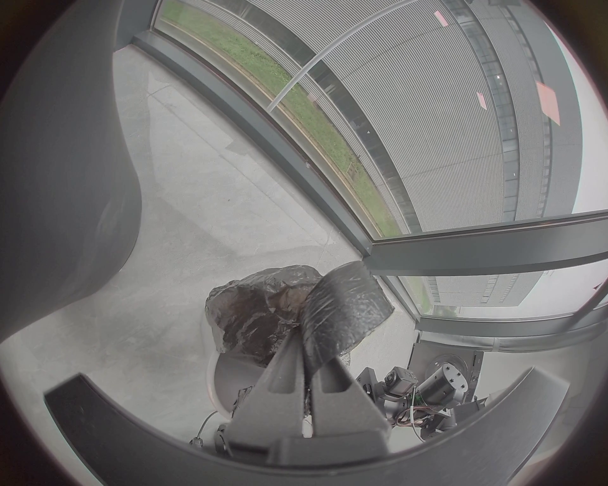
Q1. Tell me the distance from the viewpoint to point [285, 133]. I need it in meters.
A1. 0.477 m

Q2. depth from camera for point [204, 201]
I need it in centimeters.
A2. 36.6 cm

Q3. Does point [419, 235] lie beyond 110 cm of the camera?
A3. no

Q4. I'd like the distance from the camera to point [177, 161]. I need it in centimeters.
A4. 31.8 cm

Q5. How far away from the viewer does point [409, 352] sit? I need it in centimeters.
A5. 144.3 cm

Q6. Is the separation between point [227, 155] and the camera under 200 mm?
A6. no

